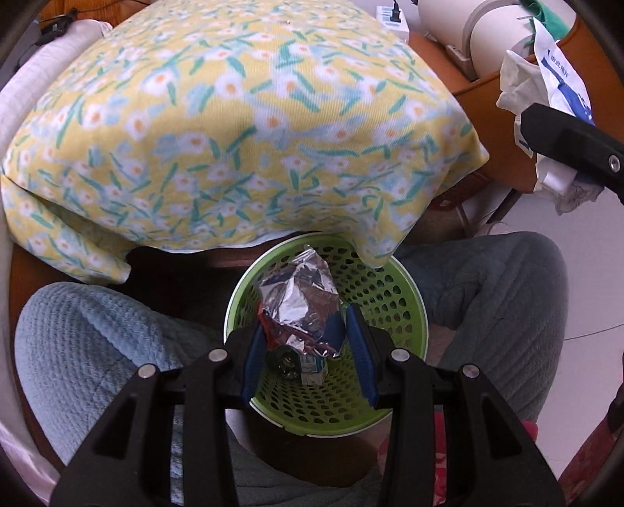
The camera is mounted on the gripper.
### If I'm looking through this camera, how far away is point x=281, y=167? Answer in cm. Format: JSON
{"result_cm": 16.0}

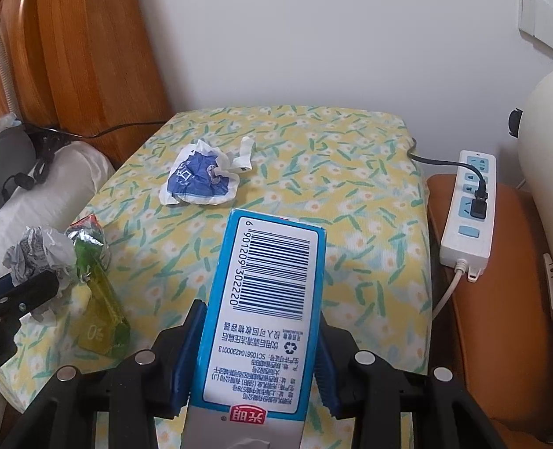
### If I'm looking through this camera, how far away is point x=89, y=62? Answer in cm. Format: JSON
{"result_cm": 26.9}

